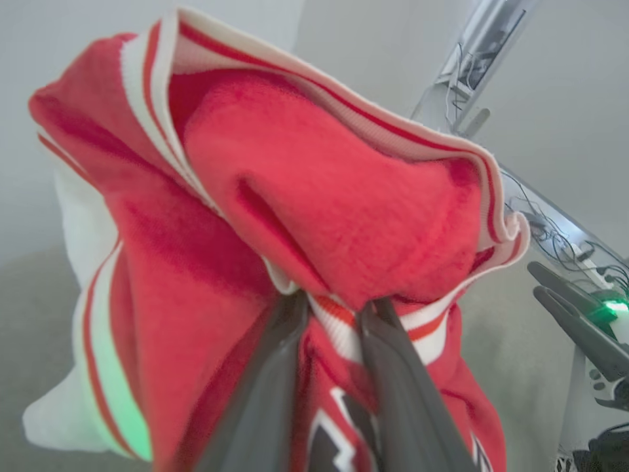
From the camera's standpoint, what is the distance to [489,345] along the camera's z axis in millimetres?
380

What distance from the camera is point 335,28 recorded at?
0.54 m

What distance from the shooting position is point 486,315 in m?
0.41

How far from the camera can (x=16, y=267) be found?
0.28m

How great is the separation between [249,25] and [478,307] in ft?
1.63

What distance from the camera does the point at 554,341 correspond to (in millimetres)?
438

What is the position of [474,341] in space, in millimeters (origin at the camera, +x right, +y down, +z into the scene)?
(192, 127, 374)

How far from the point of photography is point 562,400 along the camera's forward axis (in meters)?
0.38

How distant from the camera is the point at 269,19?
0.45m

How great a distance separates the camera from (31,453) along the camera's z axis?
0.20 m

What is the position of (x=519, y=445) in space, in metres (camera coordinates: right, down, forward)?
(0.210, 0.216, 0.313)

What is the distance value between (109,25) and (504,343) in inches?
22.46

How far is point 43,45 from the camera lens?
29.6 cm

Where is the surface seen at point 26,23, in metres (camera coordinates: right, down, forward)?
(-0.253, -0.186, 0.277)
